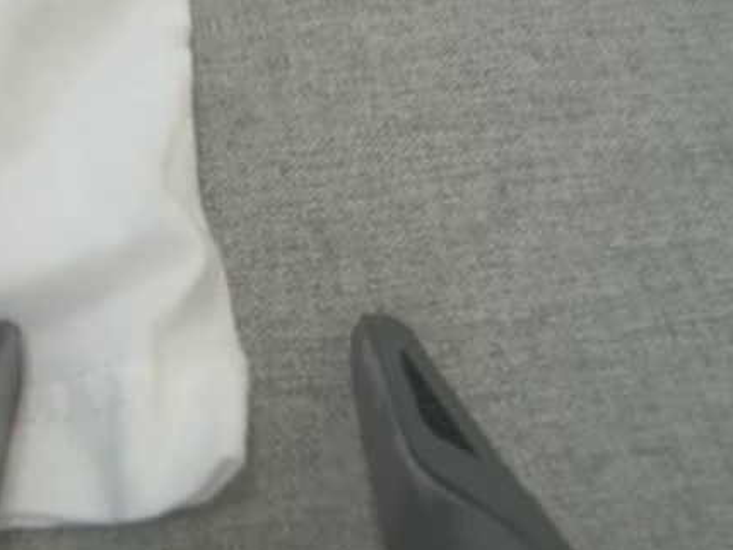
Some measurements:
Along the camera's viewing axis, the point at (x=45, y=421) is 9.2cm out.
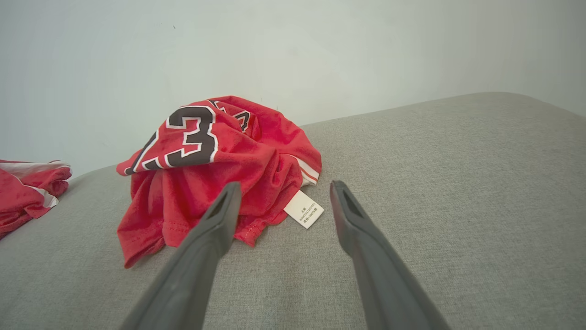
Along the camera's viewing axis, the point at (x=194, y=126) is 20.9cm out.
